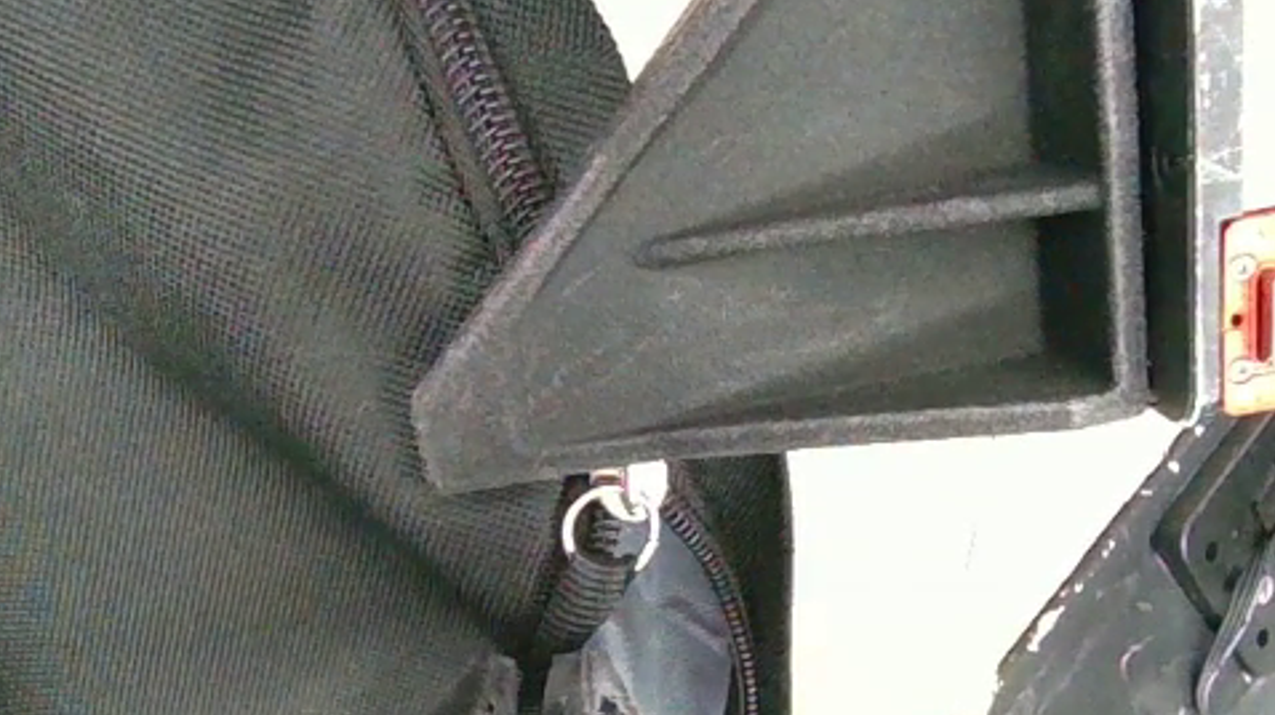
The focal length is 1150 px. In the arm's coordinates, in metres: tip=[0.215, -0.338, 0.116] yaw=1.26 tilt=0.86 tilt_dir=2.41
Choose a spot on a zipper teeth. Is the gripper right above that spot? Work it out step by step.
Zipper teeth: at (462, 54)
Spot straight below the gripper: (426, 612)
Offset right in the image: about 0.001 m
Offset up in the image: about 0.089 m
Image right, in the arm's axes = (cos(yaw), sin(yaw)) = (cos(1.26), sin(1.26)) = (0.306, 0.952)
Image up, in the arm's axes = (-sin(yaw), cos(yaw)) = (-0.952, 0.306)
Move = offset right * image right + offset up * image up = 0.001 * (0.306, 0.952) + 0.089 * (-0.952, 0.306) = (-0.084, 0.028) m
New position = tip + move = (0.215, -0.338) + (-0.084, 0.028) = (0.131, -0.310) m
Length of the move = sqrt((-0.084)^2 + 0.028^2) = 0.089 m
Lined up (within 0.02 m)? 0.089 >= 0.02, so no
